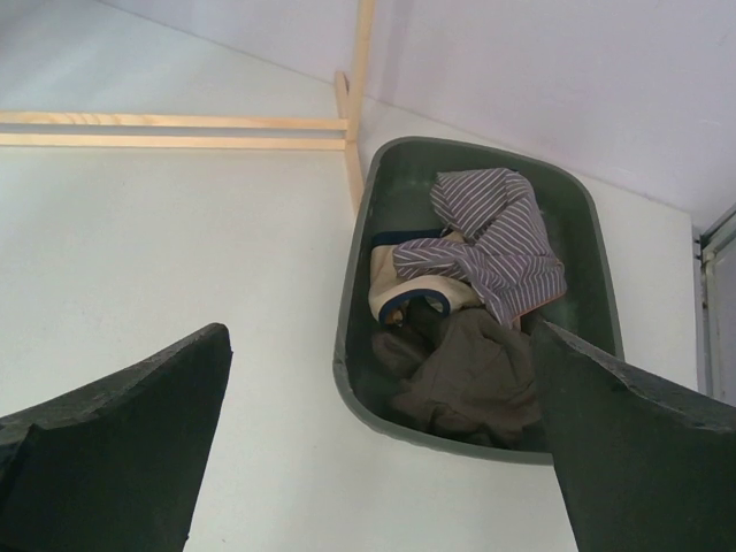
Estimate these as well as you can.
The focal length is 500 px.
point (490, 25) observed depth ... 56.5 centimeters.
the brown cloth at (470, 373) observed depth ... 40.4 centimeters.
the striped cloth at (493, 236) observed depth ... 46.1 centimeters.
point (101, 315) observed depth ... 45.7 centimeters.
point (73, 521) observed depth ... 7.5 centimeters.
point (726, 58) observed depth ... 49.7 centimeters.
